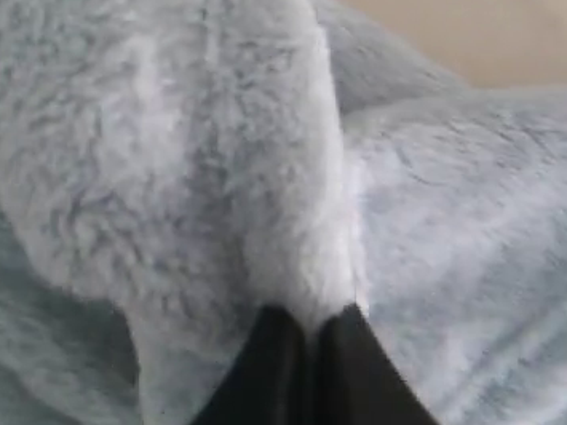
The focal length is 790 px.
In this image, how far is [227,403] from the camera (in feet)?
0.290

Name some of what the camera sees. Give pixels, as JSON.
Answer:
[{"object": "pale light-blue fluffy terry-cloth towel", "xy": [96, 88]}]

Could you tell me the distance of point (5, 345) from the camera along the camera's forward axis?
0.161 m

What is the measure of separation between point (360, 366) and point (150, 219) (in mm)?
48

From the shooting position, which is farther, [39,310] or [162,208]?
[39,310]

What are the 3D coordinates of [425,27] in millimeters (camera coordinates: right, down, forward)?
(36, -47, 198)

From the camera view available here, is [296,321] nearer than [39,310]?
Yes

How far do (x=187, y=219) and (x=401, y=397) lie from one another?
0.053 metres

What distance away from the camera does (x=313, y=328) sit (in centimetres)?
10.8

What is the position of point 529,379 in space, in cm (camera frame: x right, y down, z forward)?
(5.8, 3.9, 18.9)

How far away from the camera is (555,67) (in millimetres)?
211

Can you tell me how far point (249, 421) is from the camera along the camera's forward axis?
85 mm

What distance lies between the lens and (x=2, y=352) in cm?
16.2

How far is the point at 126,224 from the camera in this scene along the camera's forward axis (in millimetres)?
129

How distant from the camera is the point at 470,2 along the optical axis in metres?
0.201

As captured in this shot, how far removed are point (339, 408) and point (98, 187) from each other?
6.0 cm
